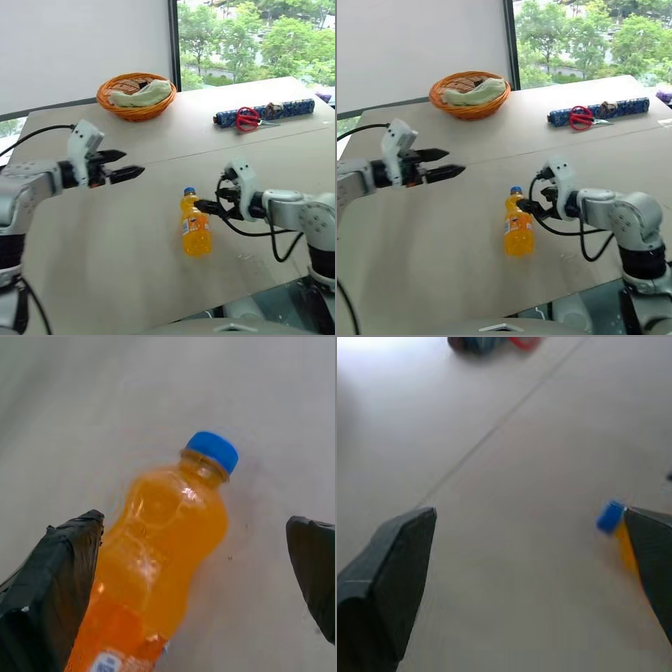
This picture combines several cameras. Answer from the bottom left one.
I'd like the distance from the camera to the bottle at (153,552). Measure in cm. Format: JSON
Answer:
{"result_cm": 12.2}
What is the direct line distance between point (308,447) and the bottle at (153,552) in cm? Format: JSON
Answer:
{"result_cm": 10.4}
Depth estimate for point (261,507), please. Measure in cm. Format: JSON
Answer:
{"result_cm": 14.9}
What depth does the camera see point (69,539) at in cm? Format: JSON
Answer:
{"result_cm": 7.4}
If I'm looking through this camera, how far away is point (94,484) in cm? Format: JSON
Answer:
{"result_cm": 20.6}
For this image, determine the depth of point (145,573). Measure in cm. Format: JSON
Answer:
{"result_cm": 11.8}
